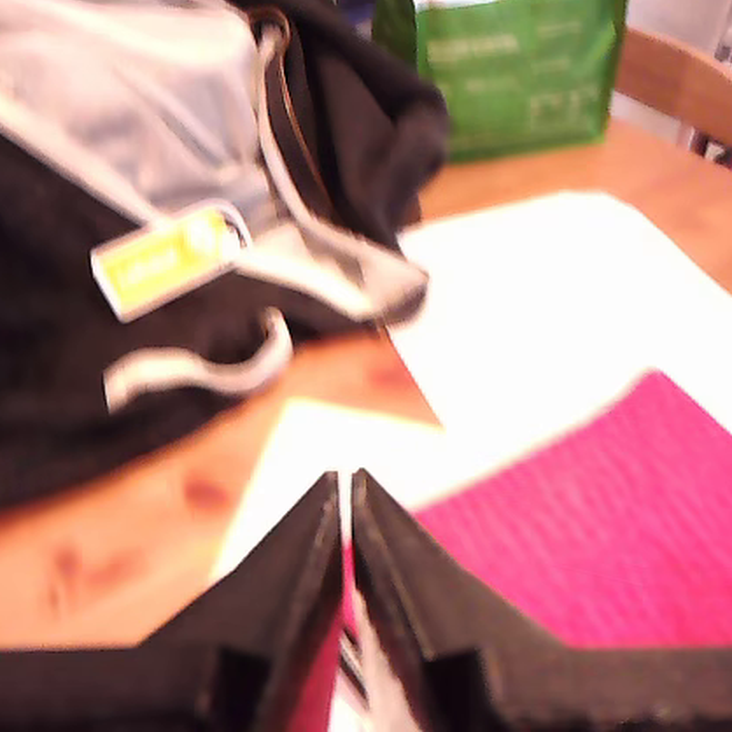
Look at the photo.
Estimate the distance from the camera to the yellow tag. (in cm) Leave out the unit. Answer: 47
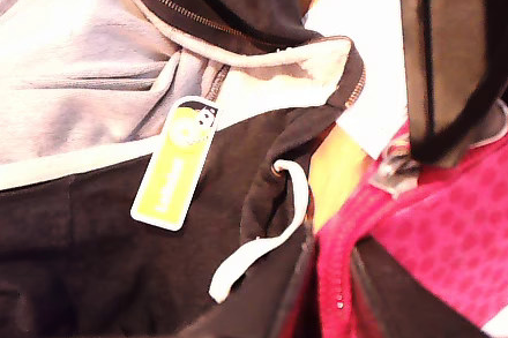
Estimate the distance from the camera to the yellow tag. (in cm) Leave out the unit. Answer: 37
